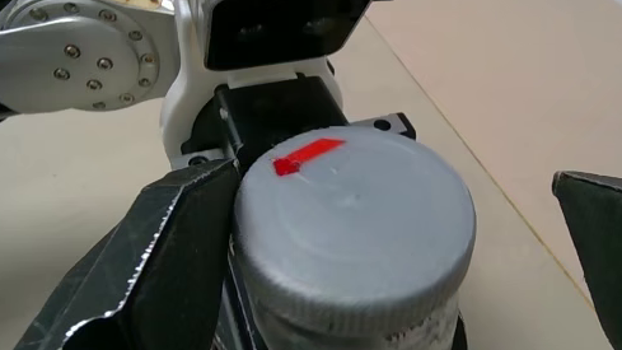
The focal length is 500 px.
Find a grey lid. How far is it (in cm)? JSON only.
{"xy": [356, 224], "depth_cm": 9.1}
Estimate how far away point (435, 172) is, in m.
0.103
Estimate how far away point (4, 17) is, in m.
0.176
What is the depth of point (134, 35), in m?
0.188
